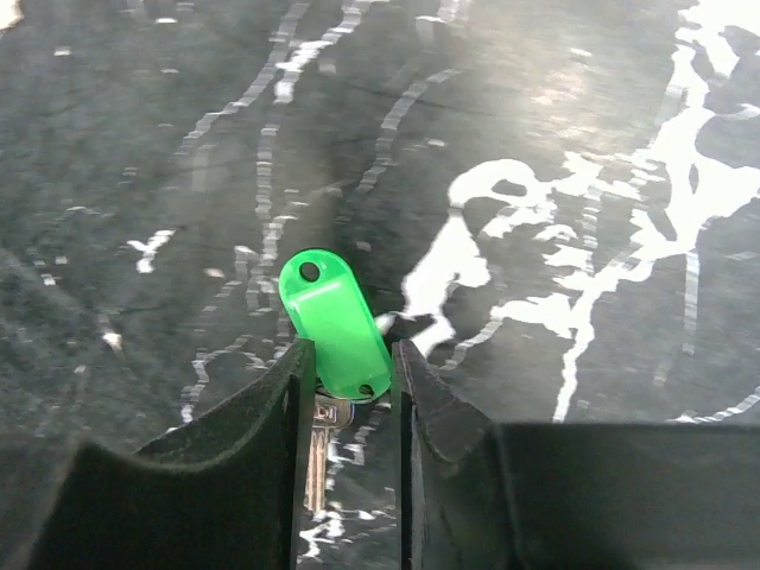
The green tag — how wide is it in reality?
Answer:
About 1.9cm across.
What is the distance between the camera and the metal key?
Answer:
I'd say 15.9cm.
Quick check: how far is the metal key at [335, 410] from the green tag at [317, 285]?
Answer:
4.3cm or so.
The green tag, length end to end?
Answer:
It's about 4.7cm long.
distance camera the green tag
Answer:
Close to 13.9cm.
